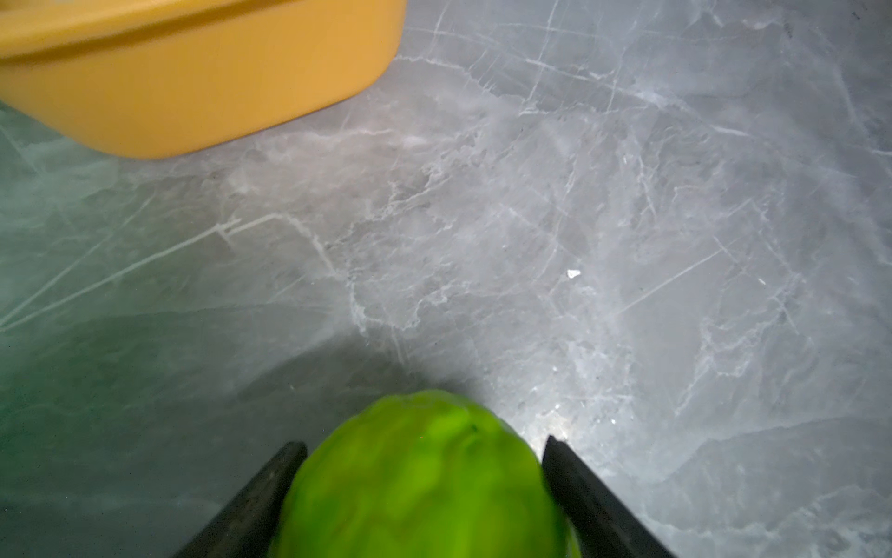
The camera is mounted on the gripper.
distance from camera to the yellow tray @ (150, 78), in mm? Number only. 87
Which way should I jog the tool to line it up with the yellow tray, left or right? left
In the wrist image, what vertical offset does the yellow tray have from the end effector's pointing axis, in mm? up by 96
